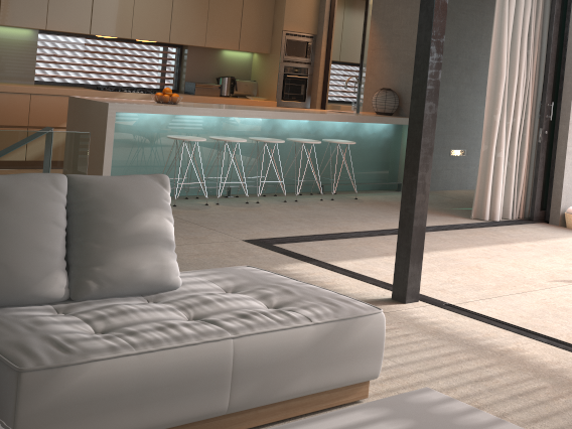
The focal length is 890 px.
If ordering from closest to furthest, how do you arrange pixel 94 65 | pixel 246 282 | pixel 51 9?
pixel 246 282
pixel 51 9
pixel 94 65

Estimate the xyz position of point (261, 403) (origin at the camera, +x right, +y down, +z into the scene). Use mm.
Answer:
(-86, 697, 3456)

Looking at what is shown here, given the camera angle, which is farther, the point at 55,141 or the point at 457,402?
the point at 55,141

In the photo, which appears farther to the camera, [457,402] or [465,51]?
[465,51]

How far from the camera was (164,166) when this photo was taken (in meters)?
8.85

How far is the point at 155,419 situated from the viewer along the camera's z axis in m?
3.16

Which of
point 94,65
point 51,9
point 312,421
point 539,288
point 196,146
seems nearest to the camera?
point 312,421

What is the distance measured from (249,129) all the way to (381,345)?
229 inches

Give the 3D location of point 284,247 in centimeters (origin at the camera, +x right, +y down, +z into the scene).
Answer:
(-1, 25, 704)

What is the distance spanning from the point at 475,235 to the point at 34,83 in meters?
5.52

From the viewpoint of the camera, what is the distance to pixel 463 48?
11.0m

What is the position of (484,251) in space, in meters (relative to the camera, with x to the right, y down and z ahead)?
(1.69, 0.32, 7.53)

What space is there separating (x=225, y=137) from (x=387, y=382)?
518 cm

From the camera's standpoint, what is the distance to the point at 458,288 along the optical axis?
6.12 metres

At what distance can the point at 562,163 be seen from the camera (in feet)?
30.1

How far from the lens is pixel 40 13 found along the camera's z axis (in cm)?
995

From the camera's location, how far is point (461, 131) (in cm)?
1130

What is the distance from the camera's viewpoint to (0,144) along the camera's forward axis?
13.4 feet

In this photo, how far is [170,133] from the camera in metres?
8.81

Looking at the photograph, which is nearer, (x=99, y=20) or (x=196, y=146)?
(x=196, y=146)

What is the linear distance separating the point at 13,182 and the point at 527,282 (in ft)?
13.6

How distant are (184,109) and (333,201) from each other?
1916mm

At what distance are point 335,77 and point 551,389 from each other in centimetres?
979
